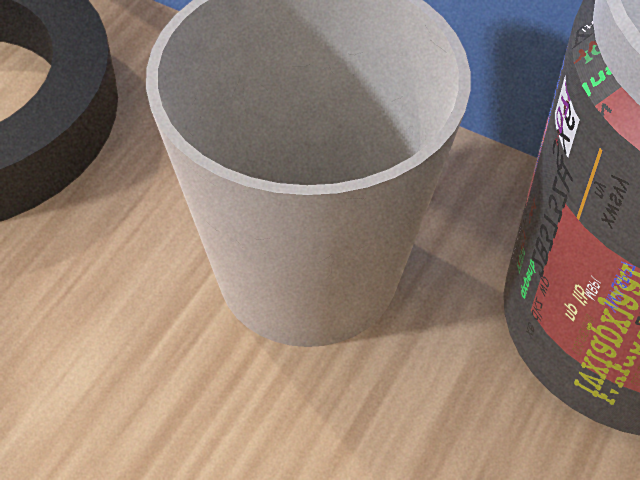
**Any idea how far the spot at 357,82 is from the cup at 308,128? Reply in plain English.**
Close to 2.6 centimetres.

**Work out how far the cup at 308,128 is from the camera's viewpoint. Reply in plain English.**
I'd estimate 33.1 centimetres.

**If you stretched a string from the spot at 283,336 straight to the spot at 362,219, how long would it be? Reply in plain English.**
About 7.2 centimetres.

